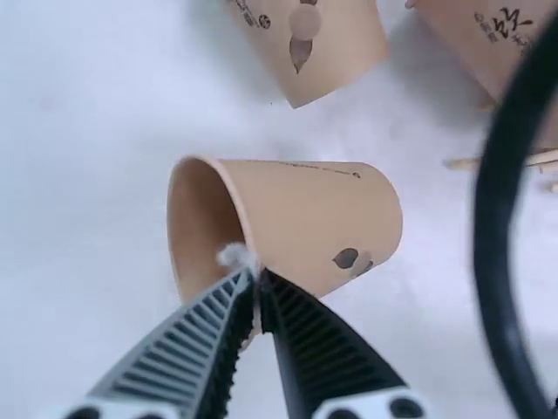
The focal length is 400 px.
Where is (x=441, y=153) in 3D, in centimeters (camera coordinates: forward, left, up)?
(23.2, -10.0, 3.1)

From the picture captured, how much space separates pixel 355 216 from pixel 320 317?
90mm

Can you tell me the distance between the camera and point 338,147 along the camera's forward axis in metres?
0.24

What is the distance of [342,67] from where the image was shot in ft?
0.56

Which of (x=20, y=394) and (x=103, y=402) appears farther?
(x=20, y=394)

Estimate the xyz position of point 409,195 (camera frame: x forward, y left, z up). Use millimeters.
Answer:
(242, -84, 7)

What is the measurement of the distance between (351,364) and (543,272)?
20.4 cm

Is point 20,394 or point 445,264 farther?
point 20,394

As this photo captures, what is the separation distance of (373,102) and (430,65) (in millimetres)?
35

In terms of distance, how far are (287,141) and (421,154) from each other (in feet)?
0.26

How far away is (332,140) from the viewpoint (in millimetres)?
239

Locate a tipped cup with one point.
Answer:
(296,227)

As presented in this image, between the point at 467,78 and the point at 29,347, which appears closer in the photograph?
the point at 467,78

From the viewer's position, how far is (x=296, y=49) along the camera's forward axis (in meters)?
0.17

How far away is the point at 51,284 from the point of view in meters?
0.30

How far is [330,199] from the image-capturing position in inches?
7.02

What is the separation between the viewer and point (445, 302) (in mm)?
255

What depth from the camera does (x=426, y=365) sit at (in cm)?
27.3
